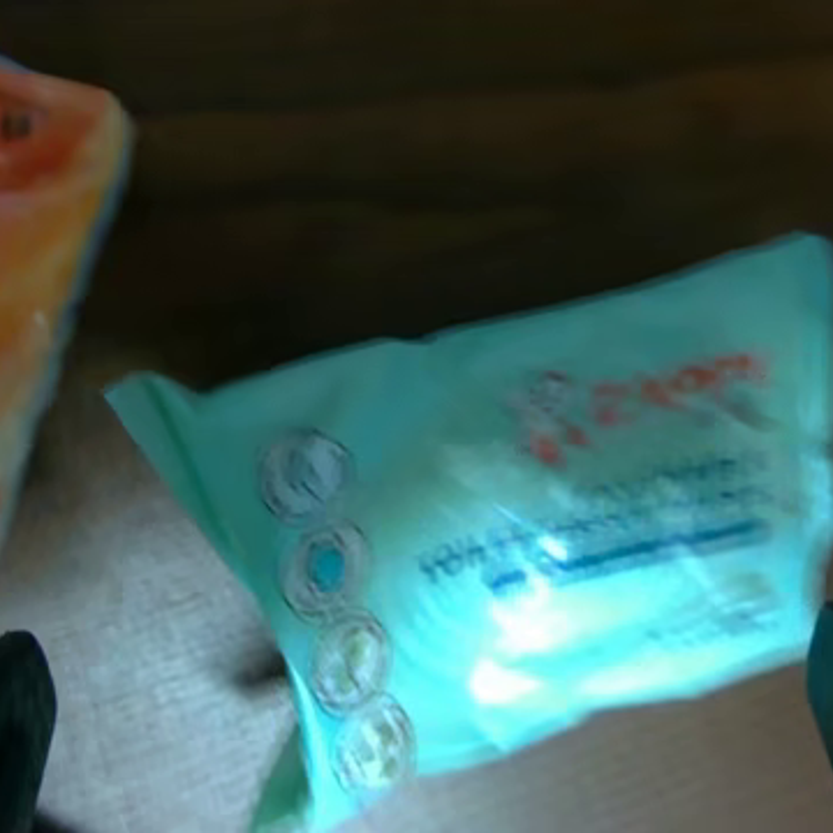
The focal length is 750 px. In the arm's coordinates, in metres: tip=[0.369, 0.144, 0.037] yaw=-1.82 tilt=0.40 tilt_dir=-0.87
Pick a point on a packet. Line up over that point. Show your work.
Packet: at (514, 505)
Going straight down, the gripper lands at: (378, 625)
Gap right in the picture ≈ 0.021 m
Gap up in the picture ≈ 0.018 m
Picture right, in the arm's axes = (cos(yaw), sin(yaw)) = (cos(-1.82), sin(-1.82)) = (-0.247, -0.969)
Picture up, in the arm's axes = (-sin(yaw), cos(yaw)) = (0.969, -0.247)
Move = gap right × picture right + gap up × picture up = 0.021 × (-0.247, -0.969) + 0.018 × (0.969, -0.247) = (0.012, -0.025) m
Target = tip + move = (0.369, 0.144) + (0.012, -0.025) = (0.381, 0.119) m
Distance to move = √(0.012² + (-0.025)²) = 0.028 m
Lined up already (within 0.02 m)? 0.028 ≥ 0.02, so no
